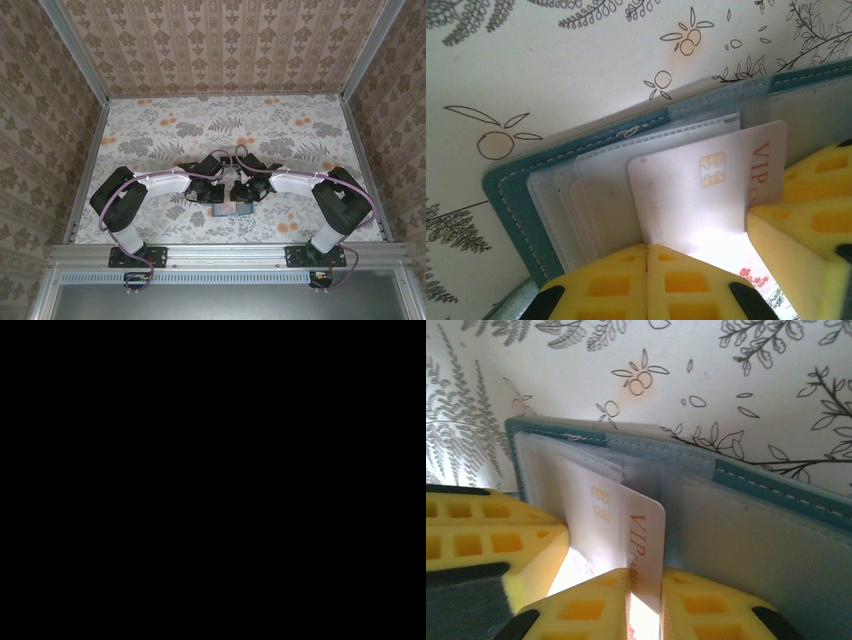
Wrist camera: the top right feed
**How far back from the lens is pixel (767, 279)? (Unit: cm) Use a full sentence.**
In camera coordinates, pixel (767, 279) has a depth of 11.8 centimetres.

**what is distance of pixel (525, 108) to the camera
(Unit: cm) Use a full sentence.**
The distance from the camera to pixel (525, 108) comes out to 6.8 centimetres.

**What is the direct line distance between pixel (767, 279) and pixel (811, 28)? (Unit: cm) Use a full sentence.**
Pixel (811, 28) lies at a distance from pixel (767, 279) of about 10.9 centimetres.

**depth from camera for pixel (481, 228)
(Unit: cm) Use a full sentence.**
Judging by eye, pixel (481, 228) is 7.4 centimetres from the camera.

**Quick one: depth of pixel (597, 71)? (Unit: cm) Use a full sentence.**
Measured from the camera, pixel (597, 71) is 7.3 centimetres away.

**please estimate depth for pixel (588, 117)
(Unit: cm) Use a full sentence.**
Pixel (588, 117) has a depth from the camera of 7.6 centimetres.

